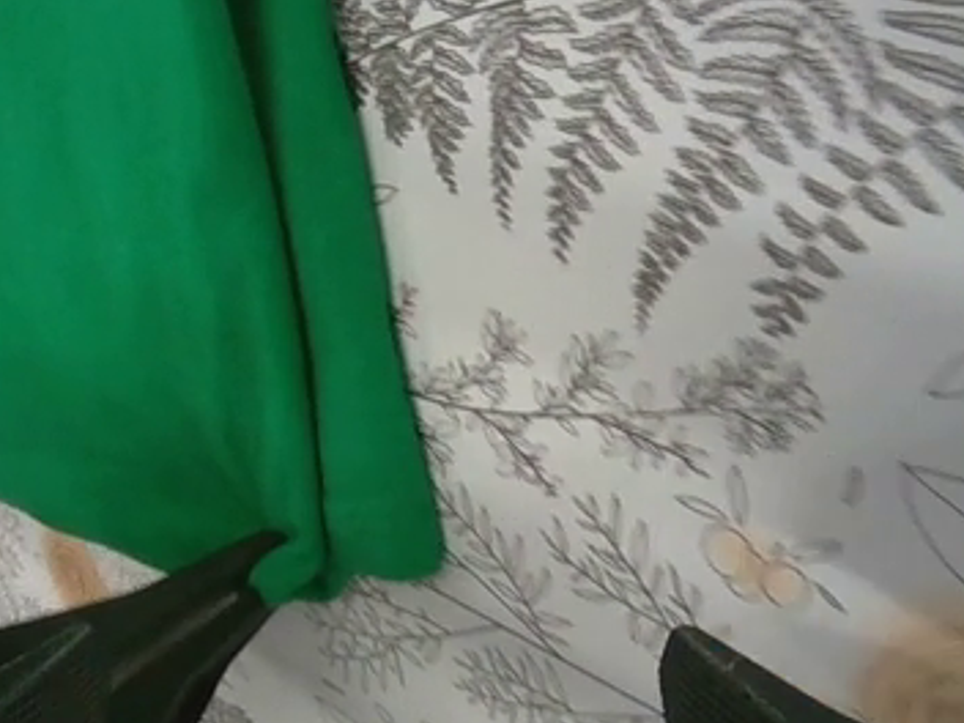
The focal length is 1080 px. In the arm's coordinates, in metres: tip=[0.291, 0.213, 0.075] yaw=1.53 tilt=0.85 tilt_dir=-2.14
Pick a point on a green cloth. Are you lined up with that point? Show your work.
Green cloth: pixel (47, 75)
Where the gripper would land if lowered straight down: (632, 504)
Error right in the image ≈ -0.133 m
Error up in the image ≈ 0.063 m
Image right, in the arm's axes = (cos(yaw), sin(yaw)) = (cos(1.53), sin(1.53)) = (0.041, 0.999)
Image up, in the arm's axes = (-sin(yaw), cos(yaw)) = (-0.999, 0.041)
Move = error right × image right + error up × image up = -0.133 × (0.041, 0.999) + 0.063 × (-0.999, 0.041) = (-0.068, -0.130) m
New position = tip + move = (0.291, 0.213) + (-0.068, -0.130) = (0.223, 0.083) m
Length of the move = √((-0.068)² + (-0.130)²) = 0.147 m
Lined up (within 0.02 m)? 0.147 ≥ 0.02, so no
